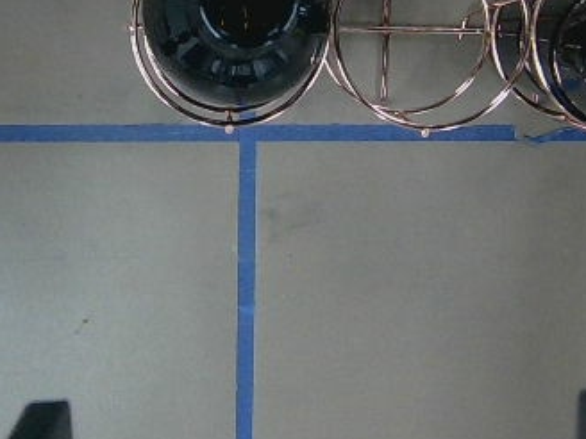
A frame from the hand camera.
Operator: How much approach distance remains between the fingertips and the basket at pixel <415, 47> (centimetres)? Just the number.
Robot: 32
Operator: Gripper needs to face the basket at pixel <415, 47>. What's the shift across and up/down (centimetres)? Just the number. Count right and up as positive.
Robot: 8, 6
